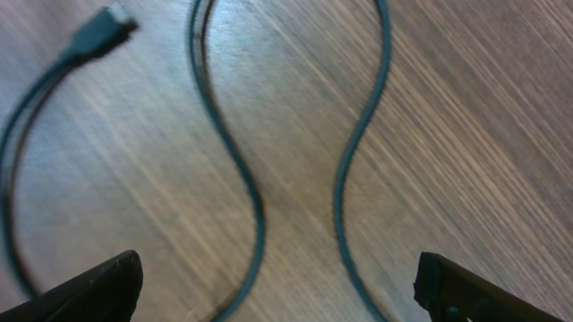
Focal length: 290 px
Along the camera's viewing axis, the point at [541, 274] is 0.14 m out.
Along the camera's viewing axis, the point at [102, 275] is 0.07 m out.
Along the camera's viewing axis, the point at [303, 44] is 0.14 m out.
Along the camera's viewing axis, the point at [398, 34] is 0.14 m out.
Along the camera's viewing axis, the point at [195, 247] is 0.14 m out.
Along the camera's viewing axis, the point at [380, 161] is 0.14 m out.
